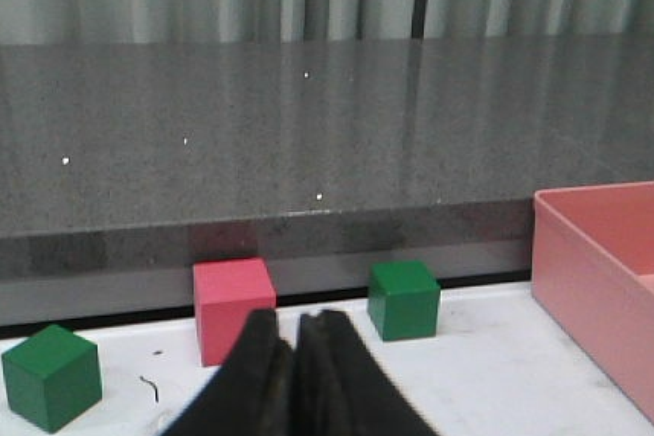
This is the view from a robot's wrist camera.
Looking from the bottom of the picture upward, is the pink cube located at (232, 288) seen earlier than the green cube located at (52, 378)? no
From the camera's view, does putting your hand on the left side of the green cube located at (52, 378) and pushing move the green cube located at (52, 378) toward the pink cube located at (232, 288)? yes
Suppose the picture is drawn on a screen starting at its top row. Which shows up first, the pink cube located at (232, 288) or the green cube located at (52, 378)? the pink cube
